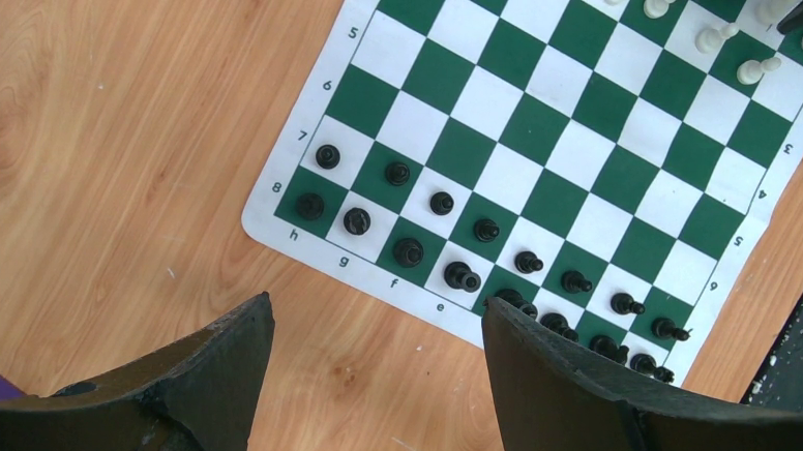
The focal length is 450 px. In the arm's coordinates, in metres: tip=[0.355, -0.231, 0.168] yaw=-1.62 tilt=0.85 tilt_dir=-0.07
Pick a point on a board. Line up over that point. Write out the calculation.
Board: at (555, 111)
Where the gripper would land: (371, 269)
Gap right in the image: about 0.124 m
Gap up in the image: about 0.109 m
Image right, in the arm's axes = (cos(yaw), sin(yaw)) = (cos(-1.62), sin(-1.62)) = (-0.049, -0.999)
Image up, in the arm's axes = (-sin(yaw), cos(yaw)) = (0.999, -0.049)
Move = gap right * image right + gap up * image up = 0.124 * (-0.049, -0.999) + 0.109 * (0.999, -0.049) = (0.103, -0.129) m
Goal = tip + move = (0.355, -0.231) + (0.103, -0.129) = (0.458, -0.360) m
Length of the move = sqrt(0.103^2 + (-0.129)^2) = 0.165 m
Lined up before the move (within 0.02 m)? 0.165 >= 0.02, so no
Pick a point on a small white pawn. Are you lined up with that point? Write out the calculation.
Small white pawn: at (752, 69)
Where the gripper would land: (371, 269)
Gap right in the image: about 0.260 m
Gap up in the image: about 0.141 m
Image right, in the arm's axes = (cos(yaw), sin(yaw)) = (cos(-1.62), sin(-1.62)) = (-0.049, -0.999)
Image up, in the arm's axes = (-sin(yaw), cos(yaw)) = (0.999, -0.049)
Move = gap right * image right + gap up * image up = 0.260 * (-0.049, -0.999) + 0.141 * (0.999, -0.049) = (0.128, -0.267) m
Goal = tip + move = (0.355, -0.231) + (0.128, -0.267) = (0.483, -0.498) m
Length of the move = sqrt(0.128^2 + (-0.267)^2) = 0.296 m
Lined up (within 0.02 m)? 0.296 >= 0.02, so no
